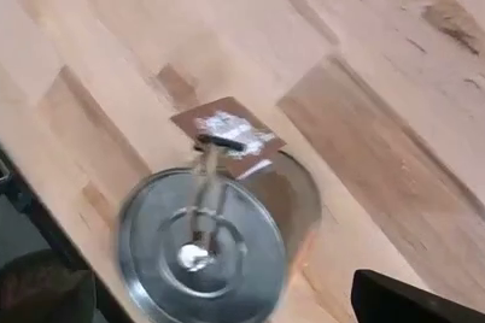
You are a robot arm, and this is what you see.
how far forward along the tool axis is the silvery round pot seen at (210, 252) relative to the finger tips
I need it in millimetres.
The approach depth from the fingertips to the silvery round pot seen at (210, 252) is about 47 millimetres.
